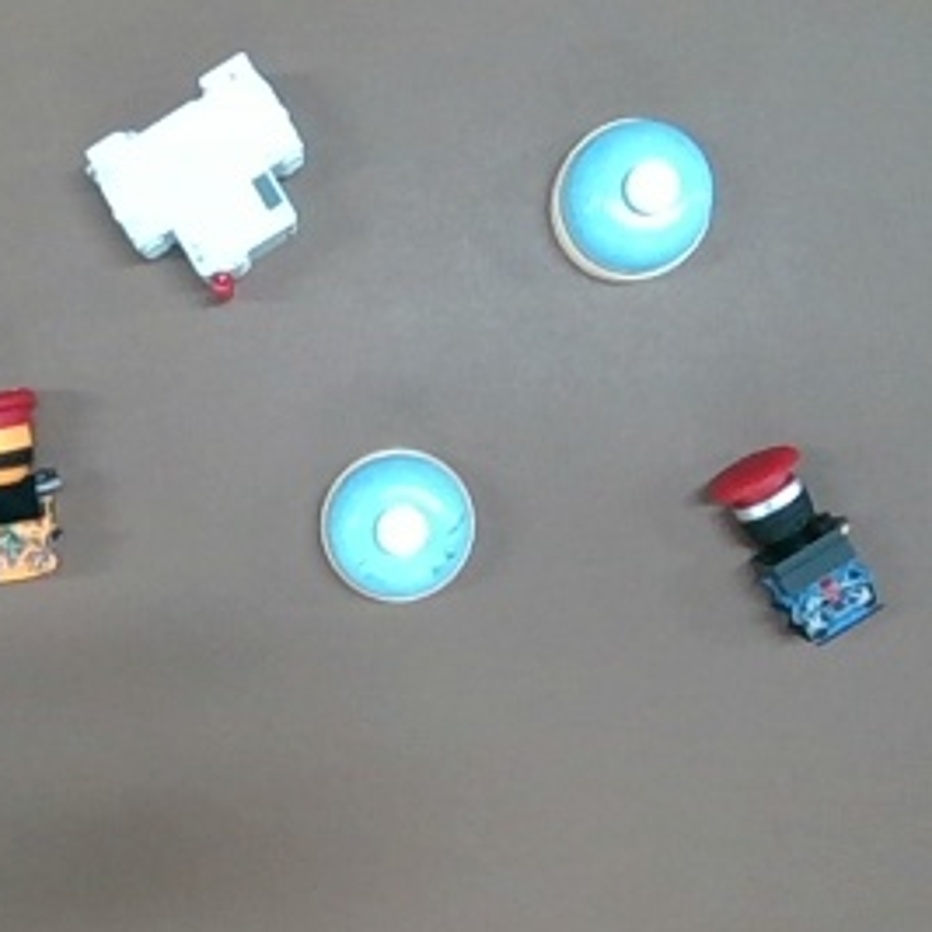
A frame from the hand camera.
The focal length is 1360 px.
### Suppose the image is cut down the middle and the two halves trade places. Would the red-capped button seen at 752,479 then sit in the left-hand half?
yes

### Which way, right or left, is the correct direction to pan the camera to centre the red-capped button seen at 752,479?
right

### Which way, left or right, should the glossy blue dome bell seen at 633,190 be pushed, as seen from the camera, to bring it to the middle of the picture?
left

